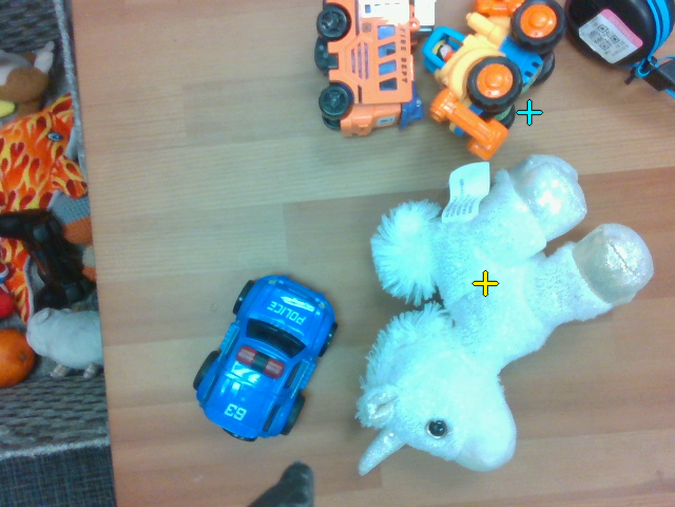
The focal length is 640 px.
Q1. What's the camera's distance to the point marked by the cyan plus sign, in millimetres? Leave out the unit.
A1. 421

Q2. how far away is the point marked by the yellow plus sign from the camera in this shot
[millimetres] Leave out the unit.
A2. 360

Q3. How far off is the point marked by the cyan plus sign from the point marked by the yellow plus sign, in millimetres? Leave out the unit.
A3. 132

